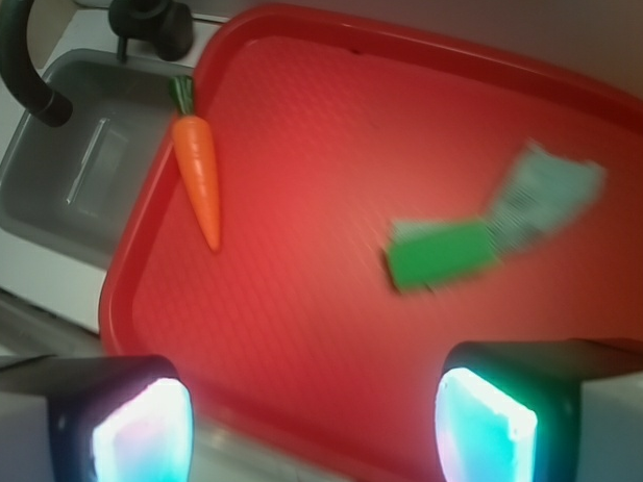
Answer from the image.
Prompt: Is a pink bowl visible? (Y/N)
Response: N

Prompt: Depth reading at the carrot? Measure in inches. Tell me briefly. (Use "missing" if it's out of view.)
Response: It's about 9.9 inches away.

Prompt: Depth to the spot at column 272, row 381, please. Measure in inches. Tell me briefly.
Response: Maybe 9.3 inches.

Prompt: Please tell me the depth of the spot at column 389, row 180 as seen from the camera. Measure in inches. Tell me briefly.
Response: Approximately 10.3 inches.

